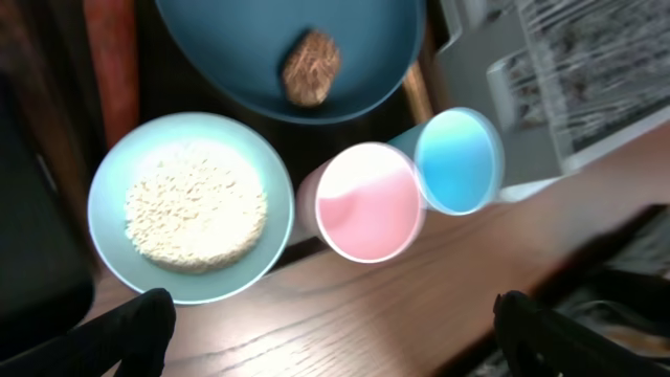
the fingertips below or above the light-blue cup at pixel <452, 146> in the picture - Below.
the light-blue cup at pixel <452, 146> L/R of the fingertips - Right.
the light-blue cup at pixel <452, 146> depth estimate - 30 cm.
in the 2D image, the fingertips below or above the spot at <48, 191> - Below.
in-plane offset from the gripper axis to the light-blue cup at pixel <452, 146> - Right 10 cm; down 3 cm.
